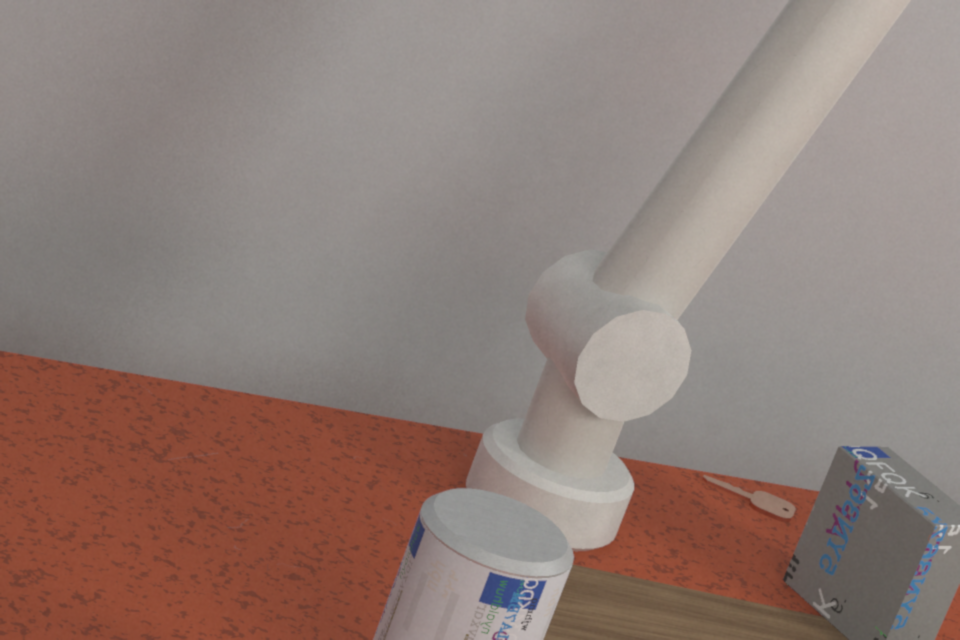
[request] Is pixel column 648, row 161 or is pixel column 644, row 306 the farther one from the camera?
[reply] Pixel column 648, row 161.
[request] Is pixel column 874, row 502 or is pixel column 697, row 322 the farther one from the camera?
[reply] Pixel column 697, row 322.
[request] Is the key at column 758, row 501 more than 3 m from where the picture was taken?
[reply] No.
